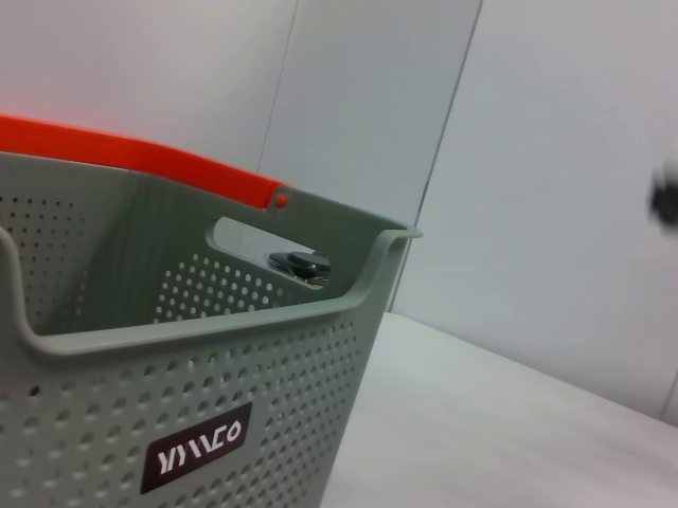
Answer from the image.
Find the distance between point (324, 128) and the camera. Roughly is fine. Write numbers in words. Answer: twenty-eight inches
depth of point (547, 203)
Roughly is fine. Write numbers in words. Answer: thirty-five inches
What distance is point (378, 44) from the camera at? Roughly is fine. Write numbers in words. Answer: twenty-nine inches
